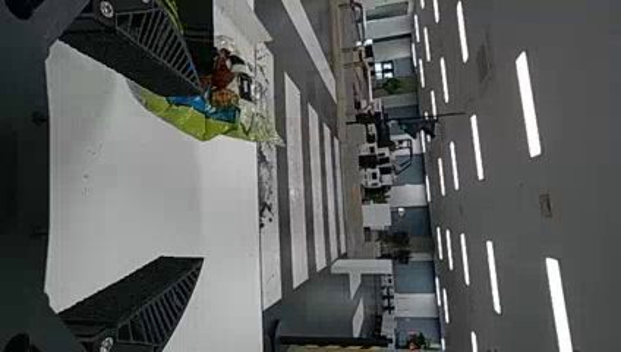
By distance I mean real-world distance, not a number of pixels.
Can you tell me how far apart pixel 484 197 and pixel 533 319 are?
93.02 inches

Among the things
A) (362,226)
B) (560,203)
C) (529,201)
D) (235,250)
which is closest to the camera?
(235,250)

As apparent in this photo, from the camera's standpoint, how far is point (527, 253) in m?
4.137

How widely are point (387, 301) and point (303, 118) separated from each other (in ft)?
39.014

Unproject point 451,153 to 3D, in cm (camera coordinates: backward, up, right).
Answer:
(-845.8, 56.9, 363.3)

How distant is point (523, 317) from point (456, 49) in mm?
5535

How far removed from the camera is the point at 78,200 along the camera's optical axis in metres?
0.288

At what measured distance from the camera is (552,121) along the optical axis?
326.9cm

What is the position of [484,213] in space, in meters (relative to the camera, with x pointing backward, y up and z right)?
(-6.031, -0.739, 3.211)

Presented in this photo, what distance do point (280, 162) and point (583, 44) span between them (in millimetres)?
2823

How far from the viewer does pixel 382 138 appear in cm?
996.5

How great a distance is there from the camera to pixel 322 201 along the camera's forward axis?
465.8 cm

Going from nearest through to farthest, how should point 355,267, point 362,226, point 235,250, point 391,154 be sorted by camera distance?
point 235,250 < point 355,267 < point 362,226 < point 391,154

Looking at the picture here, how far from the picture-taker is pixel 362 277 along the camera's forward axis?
8.582 metres

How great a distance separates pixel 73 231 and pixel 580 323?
4.135 m

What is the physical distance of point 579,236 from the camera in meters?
2.951

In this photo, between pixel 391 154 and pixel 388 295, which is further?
pixel 388 295

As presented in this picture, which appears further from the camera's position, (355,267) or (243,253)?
(355,267)

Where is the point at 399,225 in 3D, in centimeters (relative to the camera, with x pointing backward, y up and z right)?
(-1411.0, -224.0, 370.8)

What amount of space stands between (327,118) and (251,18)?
4.983 metres

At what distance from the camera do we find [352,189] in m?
7.415

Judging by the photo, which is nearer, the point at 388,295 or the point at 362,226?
the point at 362,226

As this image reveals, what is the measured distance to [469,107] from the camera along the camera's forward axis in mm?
6448
